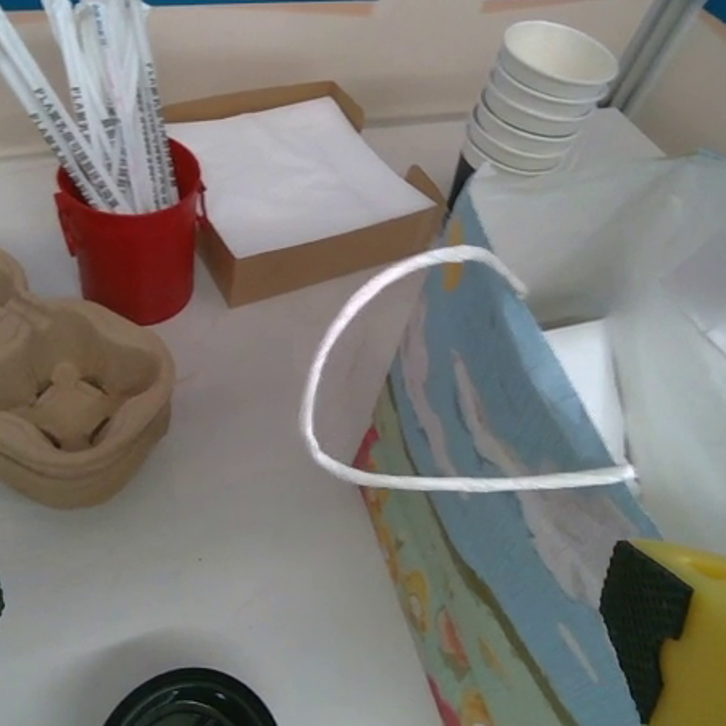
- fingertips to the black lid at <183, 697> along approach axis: 5.0in
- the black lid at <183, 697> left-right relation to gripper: left
